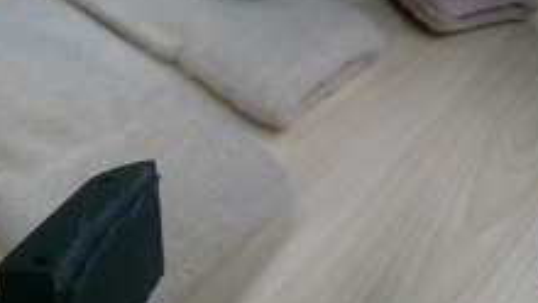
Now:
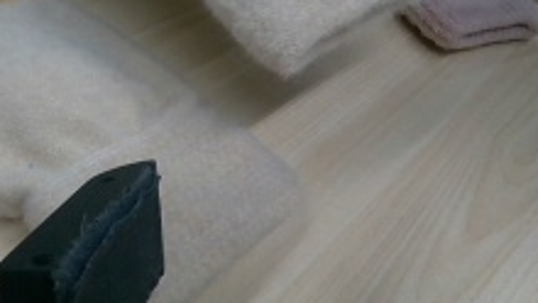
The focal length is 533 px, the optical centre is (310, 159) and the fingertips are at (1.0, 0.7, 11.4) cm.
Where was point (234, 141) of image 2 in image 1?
[218, 136]
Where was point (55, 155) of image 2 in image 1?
[23, 157]
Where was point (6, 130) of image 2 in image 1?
out of view
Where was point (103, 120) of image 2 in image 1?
[76, 119]
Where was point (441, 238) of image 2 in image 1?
[440, 232]
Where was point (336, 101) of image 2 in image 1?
[325, 90]
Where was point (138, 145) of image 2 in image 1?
[115, 144]
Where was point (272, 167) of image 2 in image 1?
[259, 162]
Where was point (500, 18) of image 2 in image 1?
out of view
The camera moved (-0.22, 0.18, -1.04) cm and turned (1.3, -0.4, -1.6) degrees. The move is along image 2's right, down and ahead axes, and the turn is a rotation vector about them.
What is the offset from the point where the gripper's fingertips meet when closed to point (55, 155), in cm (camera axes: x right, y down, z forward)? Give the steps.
Same point in image 1: (23, 157)
Lens distortion: small
Without the rotation = (23, 157) rotated by (-1.3, 0.4, 1.6) degrees = (28, 161)
Parallax in x = 28 − 55 = -27 px
Pixels from centre = 28 − 310 = -282 px
Depth = (focal length × move right − pixels from centre × move ahead) / parallax = (533 × (-0.22) − (-282) × (-1.04)) / (-27) = (-117.26 − 293.28) / (-27) = -410.54 / (-27) = 15.2 cm
Right of the camera = (x − centre x) × depth / focal length = (55 − 310) × 15.2 / 533 = -7.3 cm
Down from the camera = (y − centre y) × depth / focal length = (155 − 159) × 15.2 / 533 = -0.1 cm
From the fingertips = (right, down, depth) − fingertips = (-7.3, -0.1, 15.2) − (1.0, 0.7, 11.4) = (-8.3, -0.8, 3.8) cm
Would the fingertips close on that exact spot? no
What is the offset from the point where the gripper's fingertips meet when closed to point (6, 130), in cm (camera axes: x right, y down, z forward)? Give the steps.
Same point in image 1: out of view, so can't triangulate
Depth ≈ 15.7 cm
Right of the camera ≈ -9.1 cm
Down from the camera ≈ -0.8 cm
From the fingertips = (right, down, depth) − fingertips = (-9.1, -0.8, 15.7) − (1.0, 0.7, 11.4) = (-10.1, -1.5, 4.3) cm
Would the fingertips close on that exact spot? no
